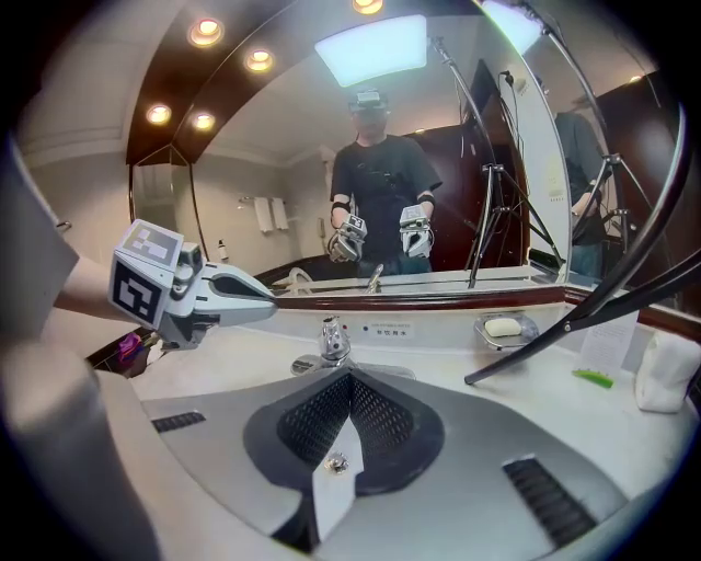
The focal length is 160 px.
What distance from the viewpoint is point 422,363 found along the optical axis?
296 mm

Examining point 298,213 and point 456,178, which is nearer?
point 456,178

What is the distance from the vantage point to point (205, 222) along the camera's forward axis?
1.047 metres

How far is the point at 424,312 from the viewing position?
297 mm

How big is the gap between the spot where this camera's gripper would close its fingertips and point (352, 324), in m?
0.271

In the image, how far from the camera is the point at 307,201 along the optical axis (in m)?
1.821

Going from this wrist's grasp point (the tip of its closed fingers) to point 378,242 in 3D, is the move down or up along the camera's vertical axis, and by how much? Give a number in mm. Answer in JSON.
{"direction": "up", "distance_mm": 268}

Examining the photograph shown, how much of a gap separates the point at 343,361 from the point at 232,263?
4.862 feet

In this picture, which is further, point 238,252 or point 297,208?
point 297,208

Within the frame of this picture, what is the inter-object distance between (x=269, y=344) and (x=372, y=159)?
93.0 cm

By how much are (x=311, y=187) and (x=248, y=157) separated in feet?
2.594

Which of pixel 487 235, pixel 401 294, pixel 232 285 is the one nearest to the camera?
pixel 232 285

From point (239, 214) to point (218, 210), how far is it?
0.673 ft

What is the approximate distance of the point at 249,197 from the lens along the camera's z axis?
1405mm

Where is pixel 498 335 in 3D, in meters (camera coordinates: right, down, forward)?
(0.227, 0.082, 0.200)

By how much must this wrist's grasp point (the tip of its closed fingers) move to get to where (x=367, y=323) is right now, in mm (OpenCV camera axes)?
(41, 37, 251)

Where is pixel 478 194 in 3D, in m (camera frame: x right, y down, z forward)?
(1.106, -0.777, 1.141)

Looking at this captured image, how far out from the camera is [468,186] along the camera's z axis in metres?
1.143

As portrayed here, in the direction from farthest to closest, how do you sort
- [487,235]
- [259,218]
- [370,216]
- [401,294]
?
[259,218]
[370,216]
[487,235]
[401,294]

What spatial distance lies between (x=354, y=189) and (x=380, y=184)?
0.149 meters

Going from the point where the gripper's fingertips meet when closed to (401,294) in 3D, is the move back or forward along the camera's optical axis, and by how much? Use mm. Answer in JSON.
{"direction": "forward", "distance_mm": 211}

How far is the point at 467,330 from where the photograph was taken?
0.274 meters

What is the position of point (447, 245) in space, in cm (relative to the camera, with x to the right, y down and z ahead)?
(79.9, -31.0, 125.6)

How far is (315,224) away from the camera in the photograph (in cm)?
188.6

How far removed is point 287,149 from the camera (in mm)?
1562

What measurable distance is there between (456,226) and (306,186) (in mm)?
1666
